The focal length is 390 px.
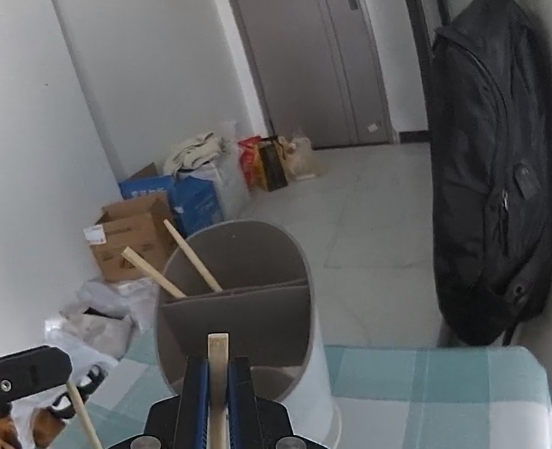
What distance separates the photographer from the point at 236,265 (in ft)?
0.904

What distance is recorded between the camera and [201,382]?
97 mm

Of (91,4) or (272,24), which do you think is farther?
(272,24)

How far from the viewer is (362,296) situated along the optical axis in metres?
1.103

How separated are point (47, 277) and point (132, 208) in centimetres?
36.8

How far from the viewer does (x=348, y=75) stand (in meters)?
2.301

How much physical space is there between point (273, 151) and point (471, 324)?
63.18 inches

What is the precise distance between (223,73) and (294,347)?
89.60 inches

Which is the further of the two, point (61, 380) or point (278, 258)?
point (278, 258)

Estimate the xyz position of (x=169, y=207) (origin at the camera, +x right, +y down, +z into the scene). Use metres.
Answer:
(-0.355, -0.060, 1.277)

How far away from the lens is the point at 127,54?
1480 mm

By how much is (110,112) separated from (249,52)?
1.318 metres

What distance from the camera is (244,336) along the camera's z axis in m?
0.259

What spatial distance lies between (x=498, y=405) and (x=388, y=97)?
89.93 inches

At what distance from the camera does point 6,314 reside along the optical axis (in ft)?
2.963

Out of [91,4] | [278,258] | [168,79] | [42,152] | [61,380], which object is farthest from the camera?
[168,79]

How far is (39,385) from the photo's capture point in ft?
0.441

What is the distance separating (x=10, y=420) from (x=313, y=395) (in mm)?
935

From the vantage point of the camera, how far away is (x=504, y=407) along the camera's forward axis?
0.855 feet

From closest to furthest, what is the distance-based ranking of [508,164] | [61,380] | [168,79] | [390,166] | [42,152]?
[61,380] → [508,164] → [42,152] → [168,79] → [390,166]

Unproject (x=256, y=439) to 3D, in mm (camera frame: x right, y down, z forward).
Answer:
(-3, 47, 76)

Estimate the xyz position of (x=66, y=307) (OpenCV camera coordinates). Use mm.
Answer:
(-675, 261, 1115)

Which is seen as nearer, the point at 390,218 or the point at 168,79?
the point at 390,218
